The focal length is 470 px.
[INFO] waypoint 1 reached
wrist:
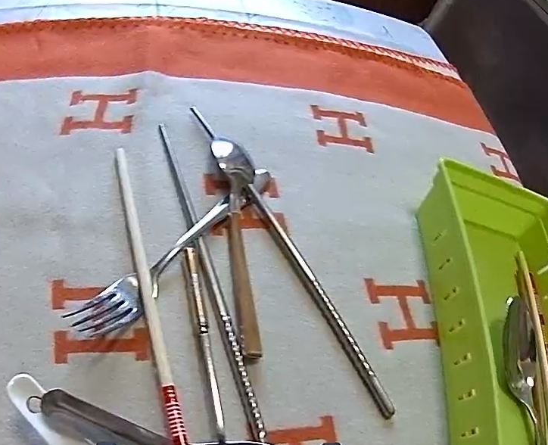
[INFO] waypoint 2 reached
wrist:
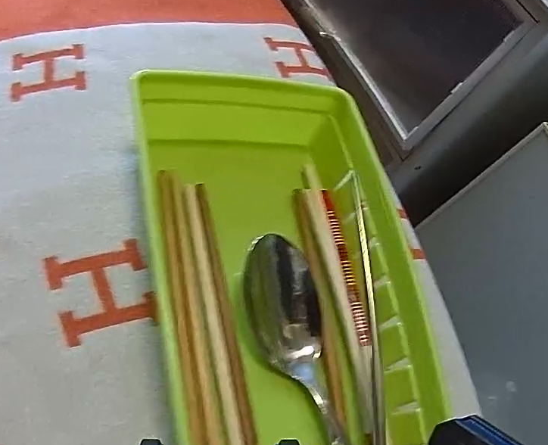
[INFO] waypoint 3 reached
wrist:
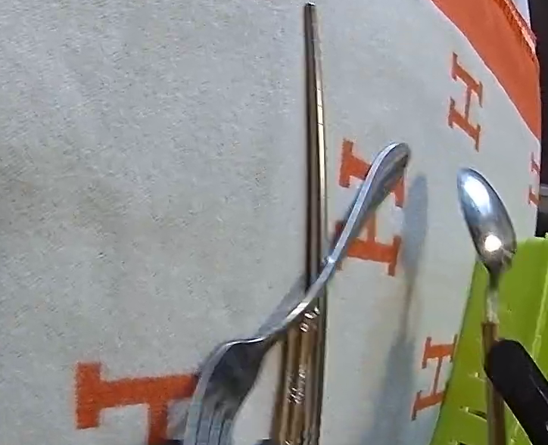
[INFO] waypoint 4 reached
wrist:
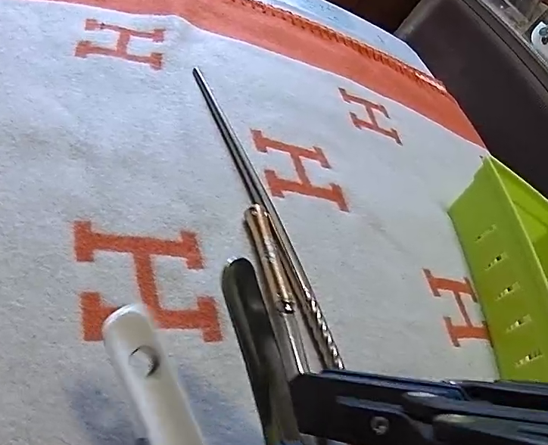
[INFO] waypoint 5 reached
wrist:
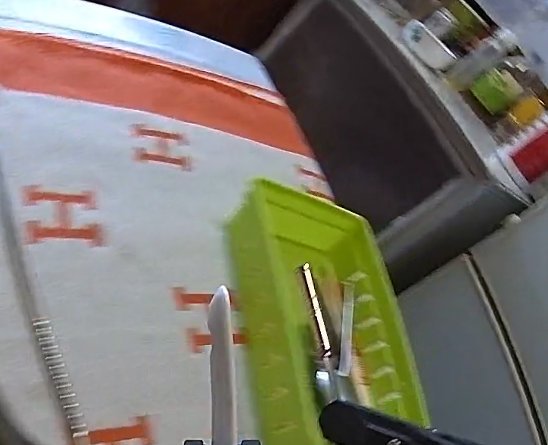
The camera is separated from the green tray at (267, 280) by 28.2 cm.
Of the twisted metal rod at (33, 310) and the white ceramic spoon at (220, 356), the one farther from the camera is the twisted metal rod.
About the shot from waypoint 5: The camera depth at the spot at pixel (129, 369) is 22.6 cm.
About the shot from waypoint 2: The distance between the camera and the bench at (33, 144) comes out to 22.0 cm.
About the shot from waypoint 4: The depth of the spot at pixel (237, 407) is 13.4 cm.
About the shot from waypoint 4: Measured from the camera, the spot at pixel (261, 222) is 18.4 cm away.
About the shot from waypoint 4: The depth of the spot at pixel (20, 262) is 12.7 cm.
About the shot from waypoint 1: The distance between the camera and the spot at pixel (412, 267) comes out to 28.6 cm.
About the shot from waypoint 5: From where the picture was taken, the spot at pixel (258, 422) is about 25.5 cm away.
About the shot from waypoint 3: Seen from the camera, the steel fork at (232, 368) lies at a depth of 12.1 cm.
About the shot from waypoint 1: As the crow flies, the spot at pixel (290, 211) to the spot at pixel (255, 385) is 11.0 cm.
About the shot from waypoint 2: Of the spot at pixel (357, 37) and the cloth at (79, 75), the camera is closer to the cloth at (79, 75).
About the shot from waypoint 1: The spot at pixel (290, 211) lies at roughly 28.1 cm from the camera.
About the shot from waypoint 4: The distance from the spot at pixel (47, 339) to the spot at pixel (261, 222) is 9.4 cm.
